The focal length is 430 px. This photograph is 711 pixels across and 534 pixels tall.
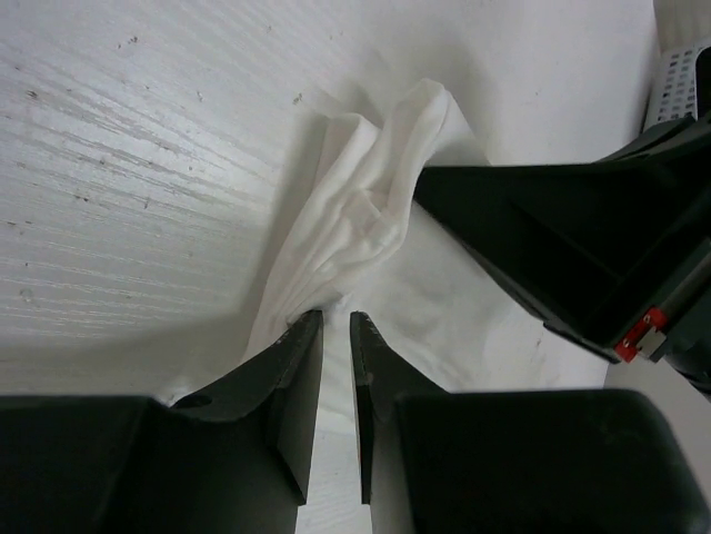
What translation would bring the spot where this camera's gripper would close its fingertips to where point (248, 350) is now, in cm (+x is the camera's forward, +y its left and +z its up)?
(0.2, 3.0, -1.1)

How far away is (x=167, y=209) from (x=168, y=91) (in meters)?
0.03

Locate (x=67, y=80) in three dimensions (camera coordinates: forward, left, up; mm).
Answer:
(101, 66, 46)

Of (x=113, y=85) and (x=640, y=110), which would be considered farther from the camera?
(x=640, y=110)

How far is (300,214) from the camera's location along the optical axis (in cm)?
15.4

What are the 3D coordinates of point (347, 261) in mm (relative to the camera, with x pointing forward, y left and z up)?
(160, 0, 4)

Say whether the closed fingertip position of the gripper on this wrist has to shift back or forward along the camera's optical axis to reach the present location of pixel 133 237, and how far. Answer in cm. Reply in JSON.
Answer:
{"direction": "back", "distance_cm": 3.1}

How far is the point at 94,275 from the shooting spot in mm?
113

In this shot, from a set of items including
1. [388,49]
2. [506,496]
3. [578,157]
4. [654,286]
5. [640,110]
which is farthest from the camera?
[640,110]

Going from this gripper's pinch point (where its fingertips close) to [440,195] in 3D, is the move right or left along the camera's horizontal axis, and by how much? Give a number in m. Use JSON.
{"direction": "right", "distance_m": 0.040}

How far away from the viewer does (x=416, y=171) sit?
0.18m

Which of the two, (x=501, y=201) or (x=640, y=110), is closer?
(x=501, y=201)

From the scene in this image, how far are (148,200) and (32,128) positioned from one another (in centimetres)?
3.0

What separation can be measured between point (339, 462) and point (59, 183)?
16.3cm

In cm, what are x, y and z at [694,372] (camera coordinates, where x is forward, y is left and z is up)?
(17.5, -14.2, -4.0)

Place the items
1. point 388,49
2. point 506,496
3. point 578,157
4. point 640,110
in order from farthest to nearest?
point 640,110 → point 578,157 → point 388,49 → point 506,496

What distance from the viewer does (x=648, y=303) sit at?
0.14 m

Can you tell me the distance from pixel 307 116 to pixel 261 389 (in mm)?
108

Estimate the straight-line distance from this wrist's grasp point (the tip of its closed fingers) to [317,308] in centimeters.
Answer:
1.0

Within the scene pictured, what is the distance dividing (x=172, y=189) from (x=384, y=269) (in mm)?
92

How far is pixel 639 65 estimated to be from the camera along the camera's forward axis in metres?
0.51

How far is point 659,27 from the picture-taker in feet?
1.83

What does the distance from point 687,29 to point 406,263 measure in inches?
24.74

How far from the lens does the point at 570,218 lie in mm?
158

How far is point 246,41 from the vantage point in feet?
0.44

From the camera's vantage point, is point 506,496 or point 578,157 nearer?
point 506,496

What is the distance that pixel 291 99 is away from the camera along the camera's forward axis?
15.0cm
